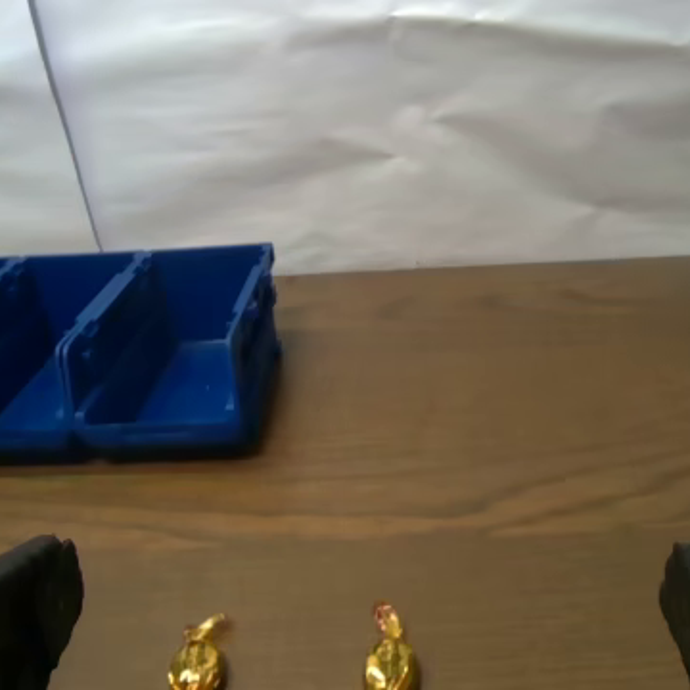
- lateral offset of the rigid blue plastic tray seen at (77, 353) from the gripper fingers? Report lengths in inches. Use a full sentence.
- The lateral shift required before the jaws line up with the rigid blue plastic tray is 7.0 inches to the left.
- 20 inches forward along the gripper axis — would that still leave it short of the rigid blue plastic tray?
- No
